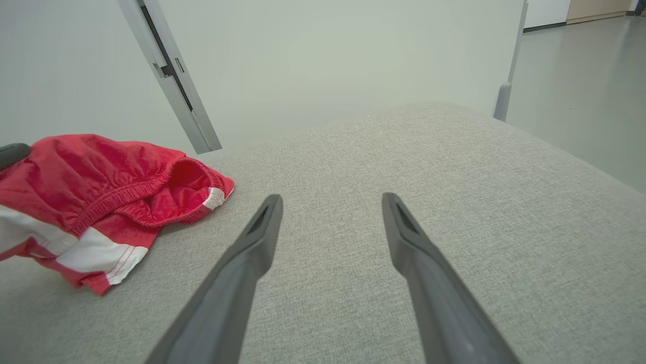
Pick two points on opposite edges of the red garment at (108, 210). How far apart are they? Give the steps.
True span: about 13.8 cm
Edge pixels: (89, 287), (126, 142)
Span in pixels = sqrt((126 - 89)^2 + (287 - 142)^2) = 150 px
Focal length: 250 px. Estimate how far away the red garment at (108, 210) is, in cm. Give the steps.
Distance from the camera = focal length * true span / span in pixels = 250 * 13.8 / 150 = 23.0 cm
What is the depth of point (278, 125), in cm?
73.0
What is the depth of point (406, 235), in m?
0.085
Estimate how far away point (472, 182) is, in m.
0.251
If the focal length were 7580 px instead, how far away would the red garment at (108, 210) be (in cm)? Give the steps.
Distance from the camera = focal length * true span / span in pixels = 7580 * 13.8 / 150 = 697.4 cm
